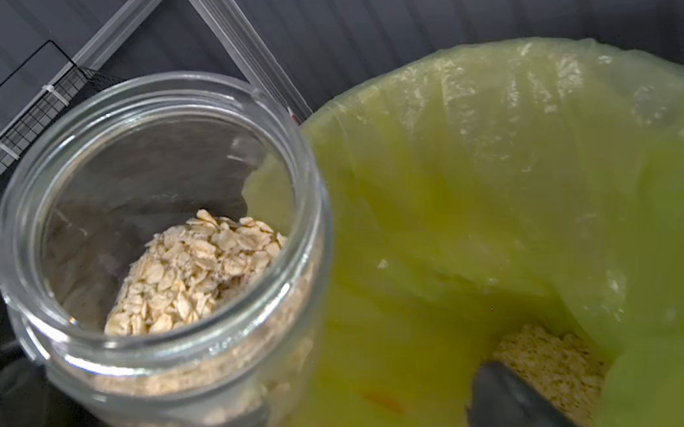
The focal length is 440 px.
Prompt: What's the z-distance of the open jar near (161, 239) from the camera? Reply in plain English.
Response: The scene depth at the open jar near (161, 239) is 6.0 inches.

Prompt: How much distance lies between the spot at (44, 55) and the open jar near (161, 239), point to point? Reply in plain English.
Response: In the real scene, the spot at (44, 55) and the open jar near (161, 239) are separated by 20.2 inches, point to point.

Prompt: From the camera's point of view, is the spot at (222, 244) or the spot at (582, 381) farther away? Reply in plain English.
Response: Given the spot at (582, 381) and the spot at (222, 244), the farther one from the lens is the spot at (582, 381).

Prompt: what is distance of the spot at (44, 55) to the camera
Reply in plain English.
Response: Measured from the camera, the spot at (44, 55) is 19.5 inches away.

